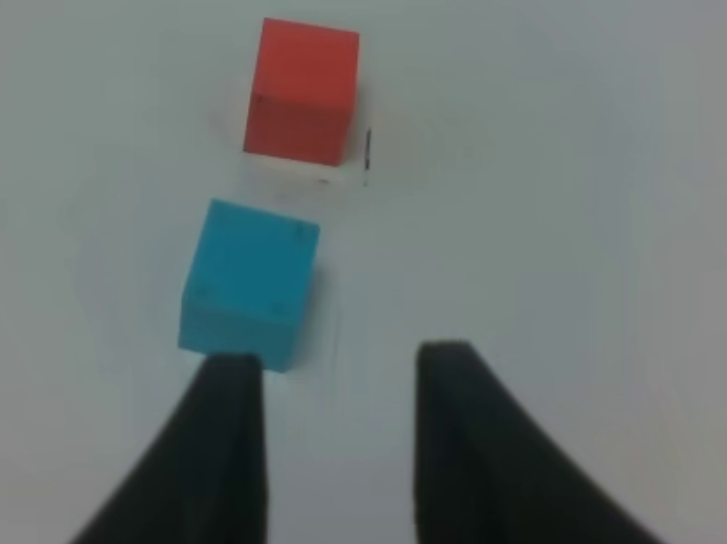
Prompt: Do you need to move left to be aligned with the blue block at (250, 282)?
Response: yes

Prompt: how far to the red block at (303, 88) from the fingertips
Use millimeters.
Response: About 291 millimeters.

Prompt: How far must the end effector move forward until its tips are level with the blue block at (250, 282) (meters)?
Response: 0.213 meters in the pointing direction.

